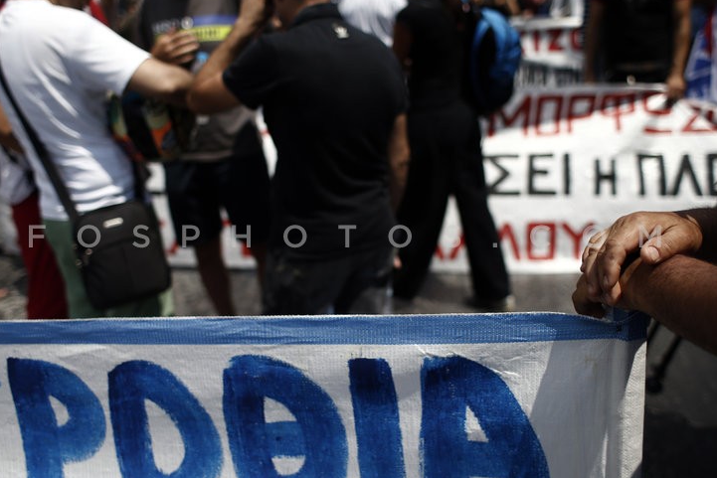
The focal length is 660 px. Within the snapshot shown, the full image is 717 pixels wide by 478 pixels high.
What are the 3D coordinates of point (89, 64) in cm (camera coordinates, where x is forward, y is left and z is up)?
(202, 83, 54)

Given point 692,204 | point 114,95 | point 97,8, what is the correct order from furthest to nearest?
point 692,204 → point 97,8 → point 114,95

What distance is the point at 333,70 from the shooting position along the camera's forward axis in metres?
2.16

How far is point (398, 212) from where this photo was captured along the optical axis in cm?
379

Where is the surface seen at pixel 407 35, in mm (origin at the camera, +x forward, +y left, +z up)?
(3239, -238, 1000)

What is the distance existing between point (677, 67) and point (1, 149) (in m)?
3.92

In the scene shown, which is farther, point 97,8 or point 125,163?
point 97,8

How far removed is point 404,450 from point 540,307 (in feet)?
8.44

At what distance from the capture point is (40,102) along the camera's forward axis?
2066 millimetres

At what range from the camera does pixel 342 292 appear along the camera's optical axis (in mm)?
2497

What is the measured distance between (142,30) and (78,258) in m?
1.56

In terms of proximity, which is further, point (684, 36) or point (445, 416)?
point (684, 36)

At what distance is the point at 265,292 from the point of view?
2546mm

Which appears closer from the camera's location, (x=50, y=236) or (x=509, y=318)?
(x=509, y=318)

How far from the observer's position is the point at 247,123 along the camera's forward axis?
3204 millimetres

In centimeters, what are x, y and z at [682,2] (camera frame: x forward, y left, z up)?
(444, -216, 158)

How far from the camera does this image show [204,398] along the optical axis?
1423 millimetres

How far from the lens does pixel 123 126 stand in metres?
2.21

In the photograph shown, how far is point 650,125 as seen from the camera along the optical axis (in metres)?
4.19

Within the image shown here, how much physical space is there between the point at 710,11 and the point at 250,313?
5.23 metres

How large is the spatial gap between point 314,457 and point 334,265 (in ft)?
3.54

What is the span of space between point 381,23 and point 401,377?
14.8 feet

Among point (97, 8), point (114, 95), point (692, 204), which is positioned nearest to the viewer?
point (114, 95)
